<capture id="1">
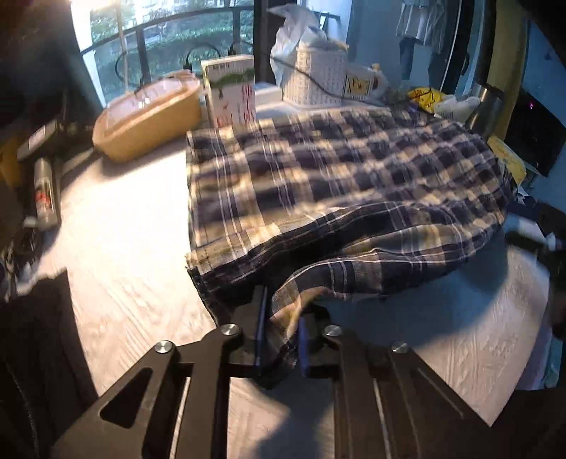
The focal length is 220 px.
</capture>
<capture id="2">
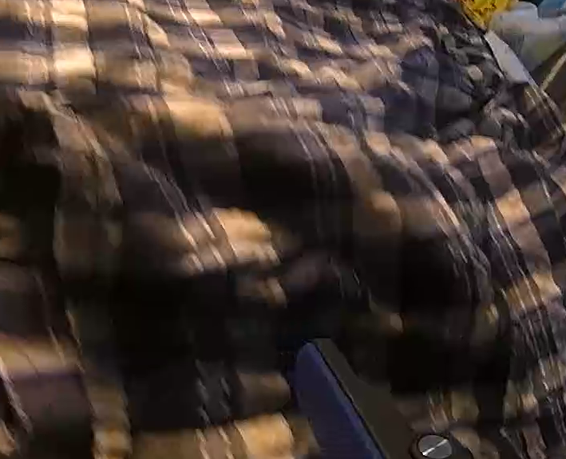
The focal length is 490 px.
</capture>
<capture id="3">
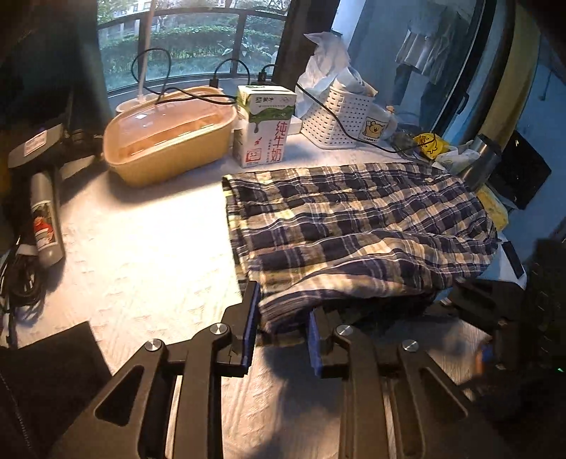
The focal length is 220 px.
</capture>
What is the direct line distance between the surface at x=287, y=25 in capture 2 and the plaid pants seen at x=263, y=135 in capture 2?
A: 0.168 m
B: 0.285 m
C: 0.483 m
A
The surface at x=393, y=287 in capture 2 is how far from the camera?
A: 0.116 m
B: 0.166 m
B
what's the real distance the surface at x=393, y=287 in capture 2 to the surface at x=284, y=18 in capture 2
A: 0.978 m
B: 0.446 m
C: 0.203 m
C
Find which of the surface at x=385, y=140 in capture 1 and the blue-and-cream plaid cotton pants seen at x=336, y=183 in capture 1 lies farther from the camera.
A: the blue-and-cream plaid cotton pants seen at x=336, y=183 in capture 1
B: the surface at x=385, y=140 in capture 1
B
